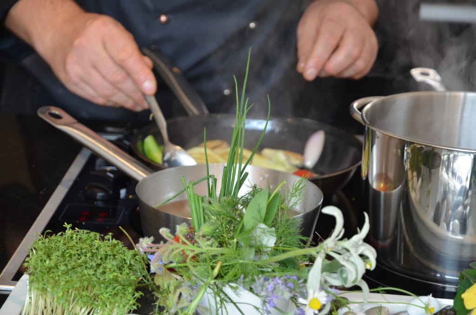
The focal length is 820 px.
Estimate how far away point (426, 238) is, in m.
0.764
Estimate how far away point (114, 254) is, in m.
0.686
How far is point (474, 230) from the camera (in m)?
0.744
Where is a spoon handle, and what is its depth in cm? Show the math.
Pixel: (158, 116)
Edge pixels: (149, 95), (168, 141)
Size in the image = √((168 − 149)² + (141 − 95)²) = 50 px
True size ≈ 6.1 cm
Depth = focal length × true size ÷ size in the image = 820 × 6.1 ÷ 50 = 100.0 cm
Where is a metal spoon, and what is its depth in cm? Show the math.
Pixel: (169, 147)
Edge pixels: (147, 95), (181, 165)
Size in the image = √((181 − 147)² + (165 − 95)²) = 78 px
True size ≈ 9.5 cm
Depth = focal length × true size ÷ size in the image = 820 × 9.5 ÷ 78 = 99.9 cm
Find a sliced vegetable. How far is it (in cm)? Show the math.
Pixel: (153, 149)
Edge pixels: (147, 136), (160, 163)
Size in the image = √((160 − 147)² + (163 − 136)²) = 30 px
True size ≈ 3.7 cm
Depth = focal length × true size ÷ size in the image = 820 × 3.7 ÷ 30 = 101.1 cm
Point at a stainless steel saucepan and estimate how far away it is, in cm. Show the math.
Pixel: (173, 182)
Edge pixels: (39, 115), (317, 216)
Size in the image = √((317 − 39)² + (216 − 115)²) = 296 px
True size ≈ 30.2 cm
Depth = focal length × true size ÷ size in the image = 820 × 30.2 ÷ 296 = 83.7 cm
